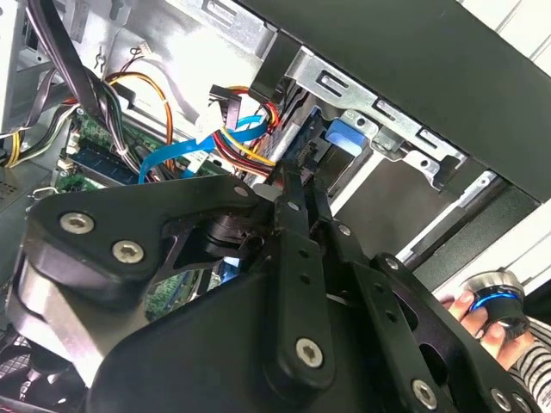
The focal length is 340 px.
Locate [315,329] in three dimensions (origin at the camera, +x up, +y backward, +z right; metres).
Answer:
(-0.025, -0.068, 0.008)

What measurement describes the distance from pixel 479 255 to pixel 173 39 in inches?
10.45

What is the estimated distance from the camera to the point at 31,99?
0.22 metres

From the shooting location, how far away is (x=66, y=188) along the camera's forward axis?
334 mm

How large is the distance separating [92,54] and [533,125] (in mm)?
255

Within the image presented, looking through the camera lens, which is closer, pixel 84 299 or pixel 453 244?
pixel 84 299

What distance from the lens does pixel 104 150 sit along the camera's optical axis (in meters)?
0.32

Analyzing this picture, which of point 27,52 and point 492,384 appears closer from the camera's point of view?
point 492,384

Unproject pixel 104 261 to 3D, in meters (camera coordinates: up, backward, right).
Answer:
(-0.011, -0.065, -0.032)

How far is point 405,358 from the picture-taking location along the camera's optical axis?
72 mm

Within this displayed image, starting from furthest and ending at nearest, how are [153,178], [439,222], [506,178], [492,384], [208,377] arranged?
[153,178] → [439,222] → [506,178] → [492,384] → [208,377]

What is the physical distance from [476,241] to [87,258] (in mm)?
157

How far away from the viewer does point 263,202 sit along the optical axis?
0.12 m

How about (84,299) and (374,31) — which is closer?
(84,299)

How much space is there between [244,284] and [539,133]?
0.13 meters

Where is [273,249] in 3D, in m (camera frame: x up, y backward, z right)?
(-0.012, -0.093, 0.000)

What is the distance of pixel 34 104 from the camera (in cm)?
22.2

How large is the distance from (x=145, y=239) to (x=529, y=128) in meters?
0.14

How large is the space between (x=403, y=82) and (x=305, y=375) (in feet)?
0.34

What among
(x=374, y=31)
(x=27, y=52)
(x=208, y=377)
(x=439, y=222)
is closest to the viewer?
(x=208, y=377)

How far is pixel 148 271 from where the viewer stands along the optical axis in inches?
2.68

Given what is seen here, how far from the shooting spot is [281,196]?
0.404ft

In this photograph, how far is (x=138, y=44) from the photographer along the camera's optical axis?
0.28 m
